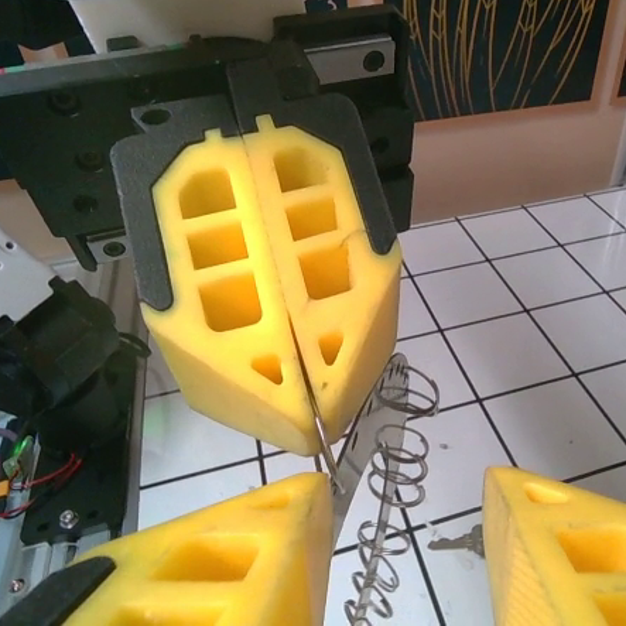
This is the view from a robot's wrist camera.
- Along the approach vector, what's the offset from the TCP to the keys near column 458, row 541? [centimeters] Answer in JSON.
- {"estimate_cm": 21.7}
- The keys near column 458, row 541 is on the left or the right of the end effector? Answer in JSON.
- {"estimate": "right"}
